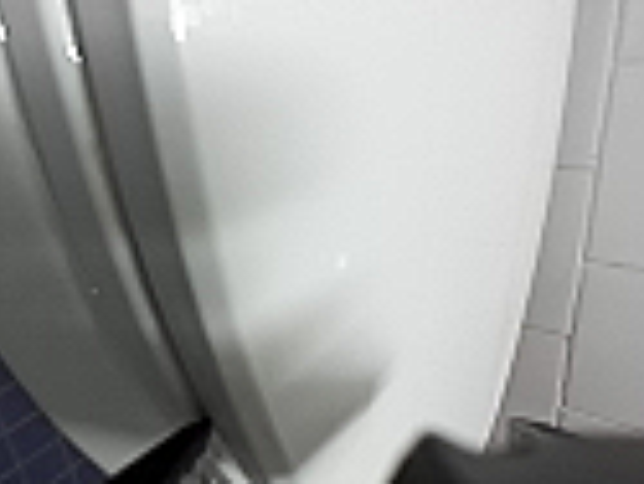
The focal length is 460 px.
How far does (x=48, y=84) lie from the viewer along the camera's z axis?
86mm

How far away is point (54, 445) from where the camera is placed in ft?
1.807

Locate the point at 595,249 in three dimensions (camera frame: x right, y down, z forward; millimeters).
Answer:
(223, 7, 404)

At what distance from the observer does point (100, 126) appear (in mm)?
88

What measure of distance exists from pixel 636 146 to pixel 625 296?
12.0 centimetres

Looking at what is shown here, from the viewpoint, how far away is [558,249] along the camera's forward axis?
1.377 feet

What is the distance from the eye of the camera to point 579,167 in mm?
394

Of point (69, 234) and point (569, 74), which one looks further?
point (569, 74)

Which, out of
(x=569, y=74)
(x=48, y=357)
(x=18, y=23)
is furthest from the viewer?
(x=569, y=74)

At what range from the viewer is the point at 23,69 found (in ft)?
0.286

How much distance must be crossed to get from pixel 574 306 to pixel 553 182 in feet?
0.363

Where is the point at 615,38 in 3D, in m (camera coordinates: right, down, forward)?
(0.209, -0.146, 0.358)

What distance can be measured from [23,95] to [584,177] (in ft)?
1.333

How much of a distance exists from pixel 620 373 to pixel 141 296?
1.460ft

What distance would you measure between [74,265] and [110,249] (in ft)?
0.060

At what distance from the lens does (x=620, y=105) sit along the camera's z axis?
0.367 metres

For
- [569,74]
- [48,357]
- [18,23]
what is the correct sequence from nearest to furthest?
[18,23]
[48,357]
[569,74]

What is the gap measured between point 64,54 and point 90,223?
35mm

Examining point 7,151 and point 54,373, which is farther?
point 54,373

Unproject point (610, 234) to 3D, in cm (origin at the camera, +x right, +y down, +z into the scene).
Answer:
(22.9, -0.6, 39.5)

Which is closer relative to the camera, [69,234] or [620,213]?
[69,234]

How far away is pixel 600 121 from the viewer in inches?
14.84

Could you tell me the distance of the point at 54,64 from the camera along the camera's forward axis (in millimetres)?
83
